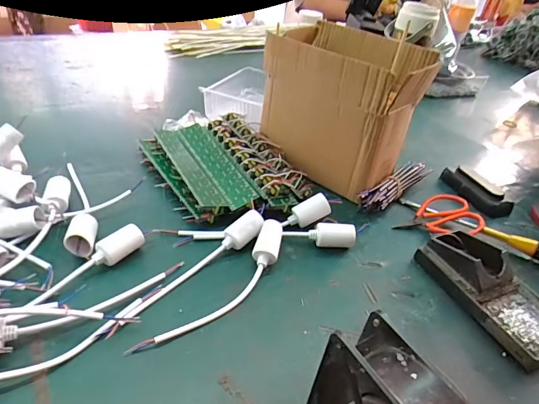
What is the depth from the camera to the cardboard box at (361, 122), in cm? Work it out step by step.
Opposite edges: (402, 37), (333, 191)
Actual span parallel to the image plane ≈ 24.3 cm
Apparent span = √((402 − 333)² + (191 − 37)²) = 169 px
Focal length ≈ 390 px
Depth = focal length × actual span ÷ apparent span = 390 × 24.3 ÷ 169 = 56.1 cm
